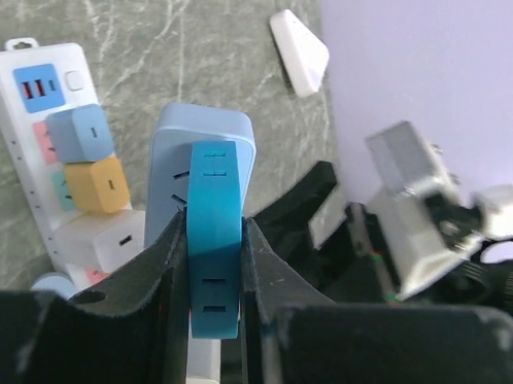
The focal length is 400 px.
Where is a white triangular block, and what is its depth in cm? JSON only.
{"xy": [300, 50], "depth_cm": 61.9}
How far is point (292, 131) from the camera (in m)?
0.68
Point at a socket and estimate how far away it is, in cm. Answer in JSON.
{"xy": [11, 71], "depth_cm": 30.1}
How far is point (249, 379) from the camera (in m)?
0.03
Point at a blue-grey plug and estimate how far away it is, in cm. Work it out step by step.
Position in the image: (78, 133)
Endpoints: (52, 142), (108, 129)
Apparent size = sqrt((108 - 52)**2 + (142 - 129)**2) = 57 px
Physical size ~ 4.6 cm
Distance = focal length * physical size / apparent size = 400 * 4.6 / 57 = 32.3 cm
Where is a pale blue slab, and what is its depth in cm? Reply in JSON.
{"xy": [169, 155], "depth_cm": 15.6}
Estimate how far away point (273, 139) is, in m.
0.63
